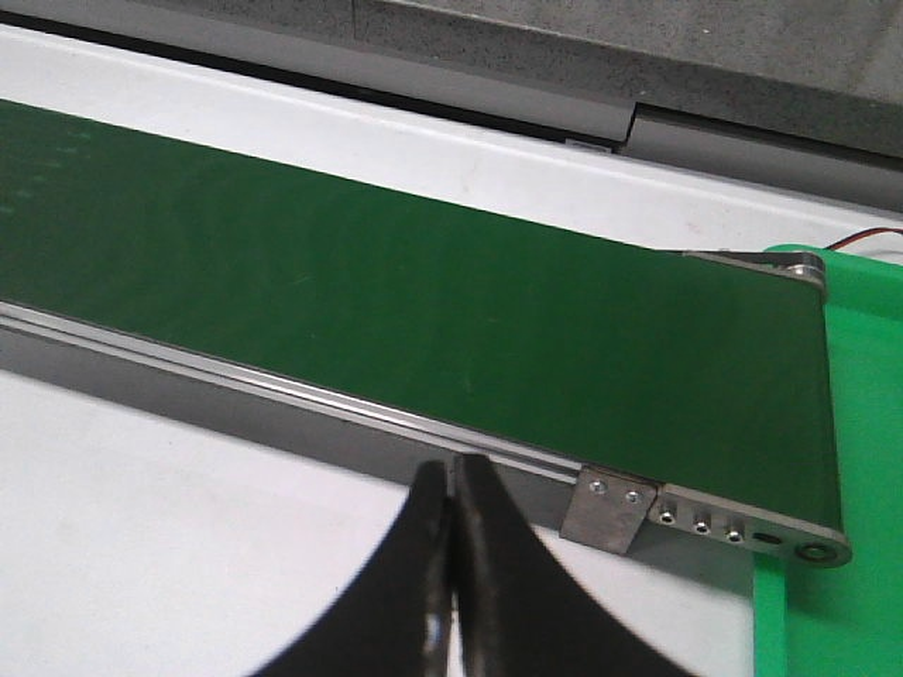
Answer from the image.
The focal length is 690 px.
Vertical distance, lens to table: 0.331 m
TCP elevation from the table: 0.222 m
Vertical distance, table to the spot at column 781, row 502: 0.068 m
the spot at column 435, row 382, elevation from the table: 0.067 m
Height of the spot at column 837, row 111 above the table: 0.080 m
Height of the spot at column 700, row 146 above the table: 0.022 m
